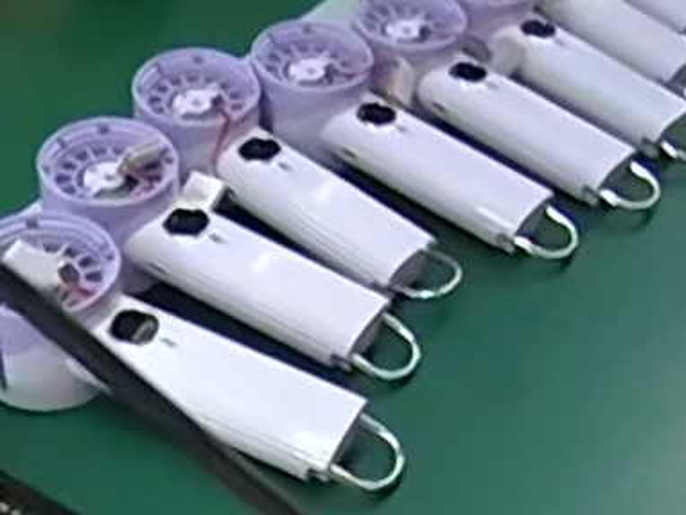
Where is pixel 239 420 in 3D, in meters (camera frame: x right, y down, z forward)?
(-0.041, 0.065, 0.450)

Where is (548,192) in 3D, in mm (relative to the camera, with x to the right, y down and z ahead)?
(103, -32, 565)

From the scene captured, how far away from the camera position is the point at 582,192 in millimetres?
587

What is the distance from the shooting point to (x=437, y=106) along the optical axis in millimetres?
620

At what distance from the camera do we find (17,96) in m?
1.352

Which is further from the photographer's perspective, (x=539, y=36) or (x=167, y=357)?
(x=539, y=36)

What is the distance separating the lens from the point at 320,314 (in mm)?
501

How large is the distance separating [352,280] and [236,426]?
10.2 cm

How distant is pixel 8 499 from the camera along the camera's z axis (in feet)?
1.414

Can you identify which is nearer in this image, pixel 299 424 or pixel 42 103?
pixel 299 424

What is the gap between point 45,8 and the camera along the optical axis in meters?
1.325

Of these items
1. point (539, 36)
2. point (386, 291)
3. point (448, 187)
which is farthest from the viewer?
point (539, 36)

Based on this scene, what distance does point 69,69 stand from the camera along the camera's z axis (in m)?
1.355

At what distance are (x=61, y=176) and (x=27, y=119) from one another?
880 millimetres

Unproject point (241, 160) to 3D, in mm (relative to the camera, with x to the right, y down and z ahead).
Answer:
(-50, -48, 562)

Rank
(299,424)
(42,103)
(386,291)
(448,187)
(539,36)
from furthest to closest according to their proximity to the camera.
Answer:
(42,103), (539,36), (448,187), (386,291), (299,424)

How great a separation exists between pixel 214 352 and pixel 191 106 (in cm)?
16.2

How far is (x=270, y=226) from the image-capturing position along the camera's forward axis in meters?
0.563

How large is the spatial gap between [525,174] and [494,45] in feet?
0.280

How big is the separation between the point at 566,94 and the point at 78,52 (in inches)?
33.78

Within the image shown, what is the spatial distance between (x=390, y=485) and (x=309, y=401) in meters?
0.047

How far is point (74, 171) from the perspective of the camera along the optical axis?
0.535 meters

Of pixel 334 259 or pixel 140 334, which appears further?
pixel 334 259
